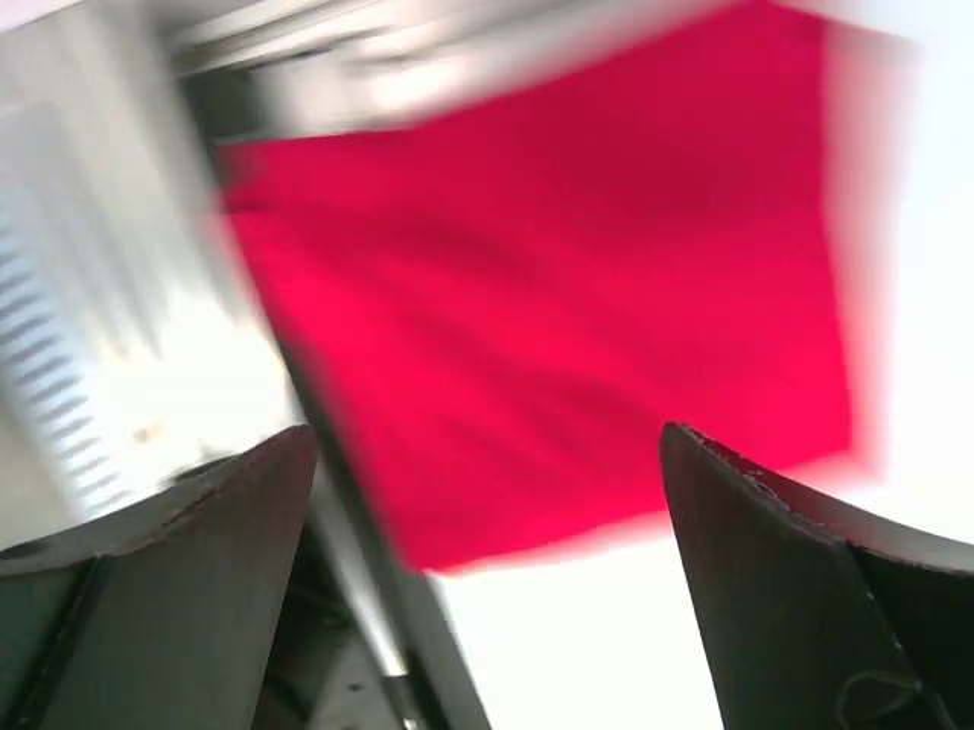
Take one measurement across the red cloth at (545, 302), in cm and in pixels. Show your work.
Physical size ≈ 24.5 cm
Endpoints: (311, 369), (823, 223)
Size in the image = √((823 - 311)² + (369 - 223)²) = 532 px
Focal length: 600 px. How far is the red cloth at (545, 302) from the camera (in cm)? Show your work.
Distance from the camera = focal length × physical size / size in the image = 600 × 24.5 / 532 = 27.6 cm
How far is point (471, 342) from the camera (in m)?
0.271
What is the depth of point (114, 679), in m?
0.072
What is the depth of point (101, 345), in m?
0.298
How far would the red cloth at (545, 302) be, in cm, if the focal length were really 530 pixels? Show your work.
Distance from the camera = focal length × physical size / size in the image = 530 × 24.5 / 532 = 24.4 cm
